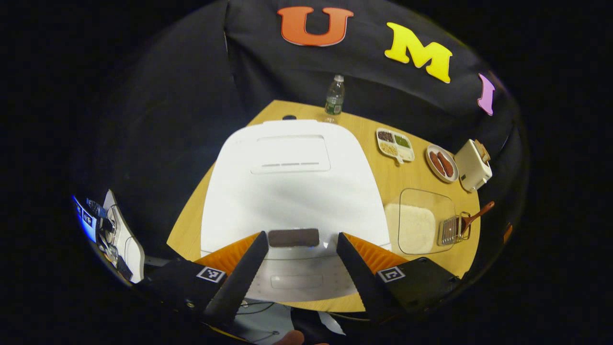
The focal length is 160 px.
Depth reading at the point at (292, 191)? About 0.162 m.
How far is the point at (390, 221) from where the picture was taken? About 0.249 m.
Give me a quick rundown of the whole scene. Fisheye view over a table against a dark backdrop with big colored letters on it. A large white rounded object sits in front of the gripper, with a bottle behind it. Food dishes and other kitchen items are off to the right.
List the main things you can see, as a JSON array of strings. ["gripper fingers", "large white rounded object", "table", "bottle", "divided tray", "oval plate", "white boxy object", "tool with handle", "letters on backdrop"]
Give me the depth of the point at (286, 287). About 0.102 m.
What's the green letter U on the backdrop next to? The U is orange-red, not green; it's next to the M.
